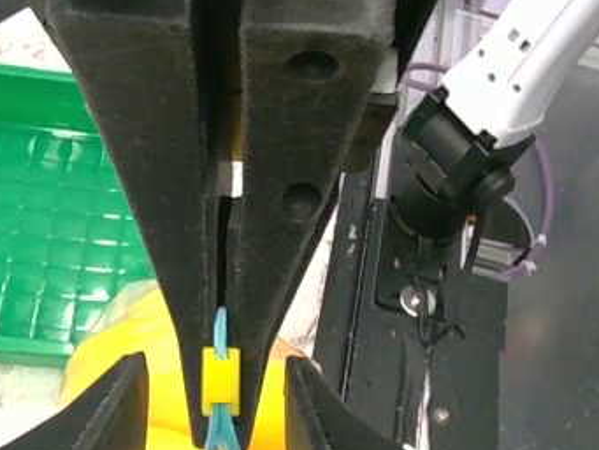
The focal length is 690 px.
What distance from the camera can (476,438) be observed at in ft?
1.744

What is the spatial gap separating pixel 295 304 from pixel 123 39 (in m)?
0.470

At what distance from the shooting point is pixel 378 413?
1.733 ft

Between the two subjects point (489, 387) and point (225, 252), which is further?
point (489, 387)

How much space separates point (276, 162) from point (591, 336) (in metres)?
0.555

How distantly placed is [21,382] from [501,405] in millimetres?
371

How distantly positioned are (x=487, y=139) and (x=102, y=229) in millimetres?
304

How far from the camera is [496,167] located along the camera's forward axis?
515 mm

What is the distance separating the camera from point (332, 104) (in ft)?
0.374

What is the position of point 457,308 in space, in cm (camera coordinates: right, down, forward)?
(13.4, 7.2, 59.2)

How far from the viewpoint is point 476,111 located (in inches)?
19.39

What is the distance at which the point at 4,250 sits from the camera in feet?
1.730

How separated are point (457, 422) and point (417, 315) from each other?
3.66 inches

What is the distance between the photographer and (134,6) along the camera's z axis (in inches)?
3.98

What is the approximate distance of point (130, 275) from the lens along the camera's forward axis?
1.771 feet

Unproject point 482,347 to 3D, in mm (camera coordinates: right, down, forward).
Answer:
(151, 102, 578)

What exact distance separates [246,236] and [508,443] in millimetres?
464

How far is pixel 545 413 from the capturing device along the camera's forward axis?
1.825 ft

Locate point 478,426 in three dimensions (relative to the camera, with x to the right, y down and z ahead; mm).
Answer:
(140, 158, 538)

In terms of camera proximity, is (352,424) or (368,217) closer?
(352,424)

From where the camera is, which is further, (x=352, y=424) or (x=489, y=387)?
(x=489, y=387)

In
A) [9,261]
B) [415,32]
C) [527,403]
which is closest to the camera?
[415,32]

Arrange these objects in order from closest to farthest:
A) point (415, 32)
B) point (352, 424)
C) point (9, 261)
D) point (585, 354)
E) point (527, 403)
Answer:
point (352, 424)
point (415, 32)
point (9, 261)
point (527, 403)
point (585, 354)
